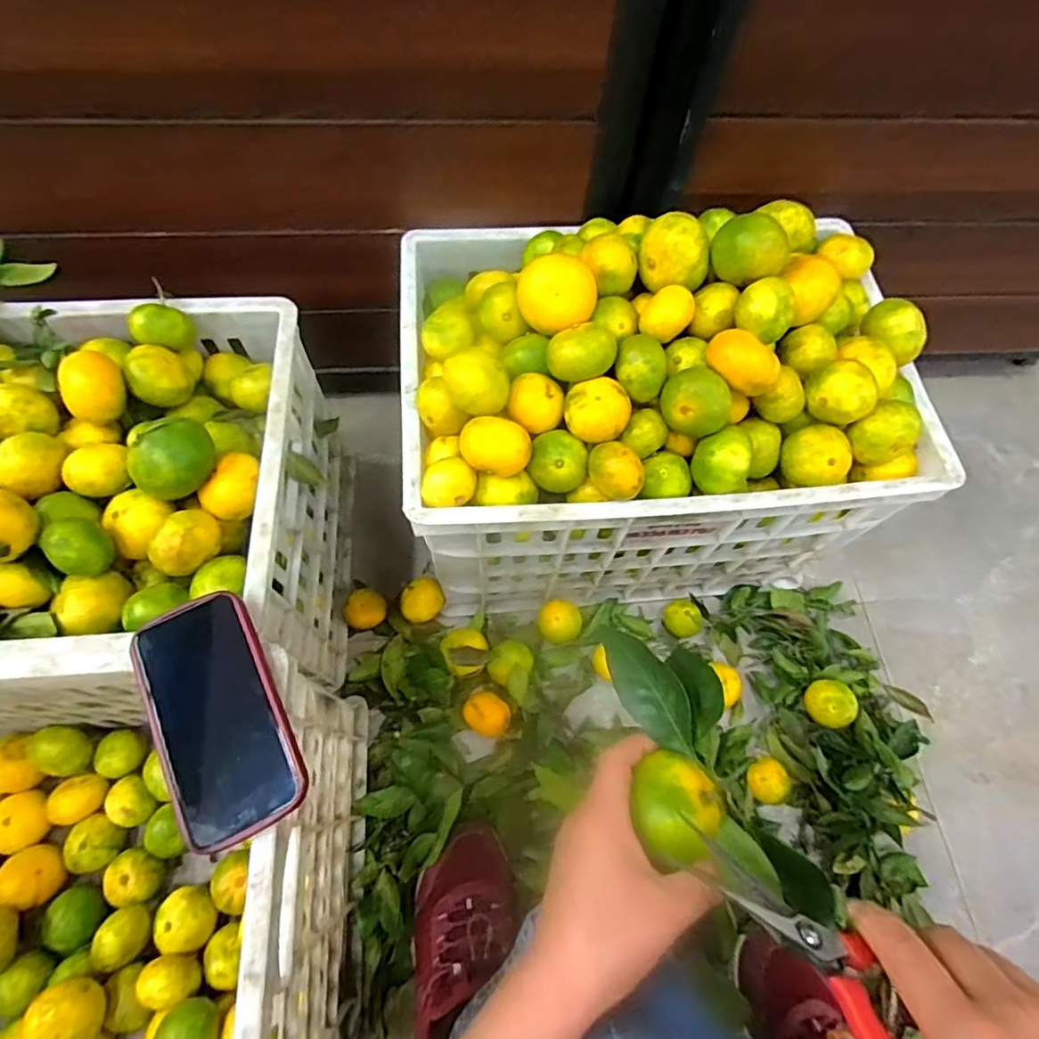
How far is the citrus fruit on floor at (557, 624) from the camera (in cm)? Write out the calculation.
Edge pixels: (536, 622), (583, 622)
Real span ≈ 6.0 cm
Span in pixels = 583 - 536 = 47 px
Focal length ≈ 570 px
Distance = focal length * real span / span in pixels = 570 * 6.0 / 47 = 72.8 cm
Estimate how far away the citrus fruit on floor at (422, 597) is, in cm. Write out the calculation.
Edge pixels: (422, 576), (422, 624)
Real span ≈ 6.2 cm
Span in pixels = 624 - 576 = 48 px
Distance = focal length * real span / span in pixels = 570 * 6.2 / 48 = 73.6 cm
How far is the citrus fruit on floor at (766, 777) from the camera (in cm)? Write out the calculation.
Edge pixels: (769, 756), (769, 805)
Real span ≈ 5.8 cm
Span in pixels = 805 - 756 = 49 px
Distance = focal length * real span / span in pixels = 570 * 5.8 / 49 = 67.5 cm
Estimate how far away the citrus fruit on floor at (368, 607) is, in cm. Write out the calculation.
Edge pixels: (363, 587), (363, 631)
Real span ≈ 5.7 cm
Span in pixels = 631 - 587 = 44 px
Distance = focal length * real span / span in pixels = 570 * 5.7 / 44 = 73.8 cm
